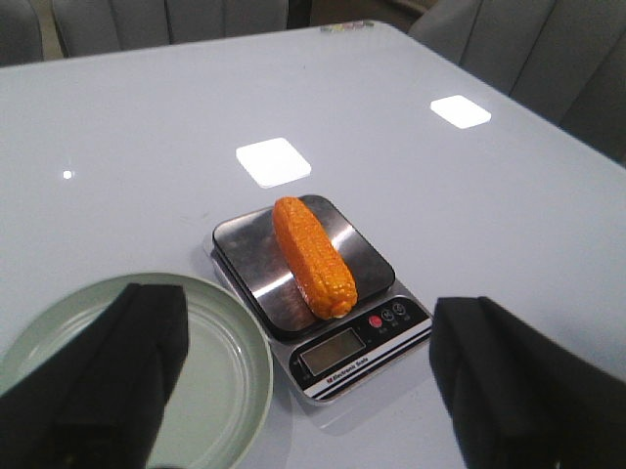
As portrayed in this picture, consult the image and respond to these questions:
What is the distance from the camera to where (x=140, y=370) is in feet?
0.266

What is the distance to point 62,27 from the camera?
2.871 ft

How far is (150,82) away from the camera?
725 millimetres

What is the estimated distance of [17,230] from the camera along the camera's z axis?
0.476 meters

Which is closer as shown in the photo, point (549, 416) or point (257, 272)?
point (549, 416)

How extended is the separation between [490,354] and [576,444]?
0.021 m

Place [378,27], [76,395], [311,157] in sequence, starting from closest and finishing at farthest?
[76,395] < [311,157] < [378,27]

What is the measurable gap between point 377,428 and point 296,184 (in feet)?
1.003

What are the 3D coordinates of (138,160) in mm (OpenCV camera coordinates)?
(-213, -63, 584)

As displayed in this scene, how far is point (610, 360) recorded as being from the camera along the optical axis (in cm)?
46.6

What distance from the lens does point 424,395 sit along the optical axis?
40.8 cm

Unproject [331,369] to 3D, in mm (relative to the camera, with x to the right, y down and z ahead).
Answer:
(14, 126, 385)

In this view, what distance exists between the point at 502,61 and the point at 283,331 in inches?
36.02

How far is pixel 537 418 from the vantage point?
75 millimetres

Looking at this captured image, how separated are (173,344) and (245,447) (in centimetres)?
26.1

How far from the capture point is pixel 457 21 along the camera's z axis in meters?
0.993

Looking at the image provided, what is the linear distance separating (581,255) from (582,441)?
0.577m

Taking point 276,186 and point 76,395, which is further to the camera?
point 276,186

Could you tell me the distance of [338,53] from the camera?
90.0 cm

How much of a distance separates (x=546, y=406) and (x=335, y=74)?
80.6 centimetres

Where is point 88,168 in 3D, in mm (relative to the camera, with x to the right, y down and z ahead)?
(-261, -51, 561)

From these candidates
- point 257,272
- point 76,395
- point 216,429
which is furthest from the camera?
point 257,272

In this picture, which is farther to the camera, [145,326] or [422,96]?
[422,96]
